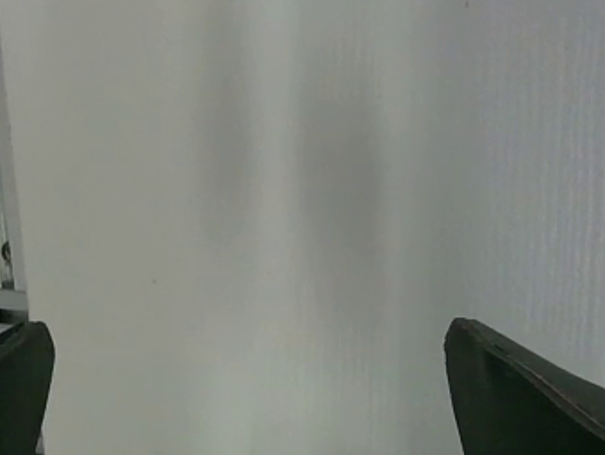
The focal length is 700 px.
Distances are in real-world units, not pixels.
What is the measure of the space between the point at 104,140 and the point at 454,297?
0.147 metres

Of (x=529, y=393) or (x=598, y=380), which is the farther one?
(x=598, y=380)

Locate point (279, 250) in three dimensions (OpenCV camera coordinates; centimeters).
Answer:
(-0.9, 0.9, 26.1)

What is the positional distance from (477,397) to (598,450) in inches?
1.76

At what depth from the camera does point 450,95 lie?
232 mm

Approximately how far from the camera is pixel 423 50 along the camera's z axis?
232mm

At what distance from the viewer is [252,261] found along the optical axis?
0.266m

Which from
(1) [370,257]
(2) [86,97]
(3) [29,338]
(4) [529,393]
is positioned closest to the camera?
(4) [529,393]

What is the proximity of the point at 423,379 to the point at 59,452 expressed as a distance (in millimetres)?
176

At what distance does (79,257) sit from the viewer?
29.0cm

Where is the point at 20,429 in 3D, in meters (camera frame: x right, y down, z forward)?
(-0.053, 0.038, 0.125)

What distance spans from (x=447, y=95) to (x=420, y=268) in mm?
59

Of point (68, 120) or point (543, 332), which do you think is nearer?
point (543, 332)

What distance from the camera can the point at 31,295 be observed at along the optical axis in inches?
11.89

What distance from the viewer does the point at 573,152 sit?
225mm

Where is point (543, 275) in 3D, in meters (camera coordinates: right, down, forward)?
(0.078, 0.016, 0.235)

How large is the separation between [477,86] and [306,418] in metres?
0.139

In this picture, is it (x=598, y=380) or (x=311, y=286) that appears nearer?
(x=598, y=380)

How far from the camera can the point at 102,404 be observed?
0.992 feet

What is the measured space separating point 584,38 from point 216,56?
0.121 meters

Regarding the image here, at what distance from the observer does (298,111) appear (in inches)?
9.78

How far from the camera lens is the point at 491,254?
0.239m

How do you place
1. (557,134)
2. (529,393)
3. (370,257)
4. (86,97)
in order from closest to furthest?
(529,393)
(557,134)
(370,257)
(86,97)
